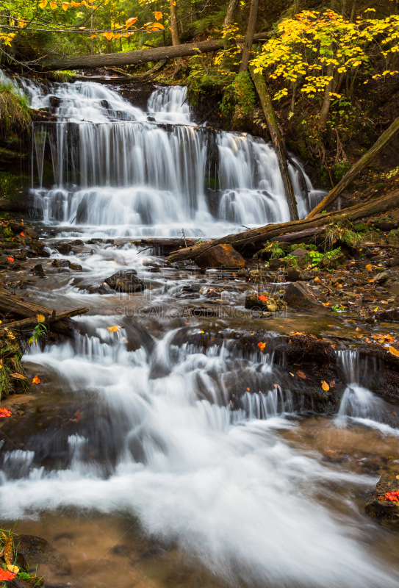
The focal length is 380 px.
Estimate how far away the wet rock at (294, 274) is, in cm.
732.4
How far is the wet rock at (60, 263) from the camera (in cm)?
782.0
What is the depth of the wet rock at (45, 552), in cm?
233.4
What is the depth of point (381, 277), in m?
6.79
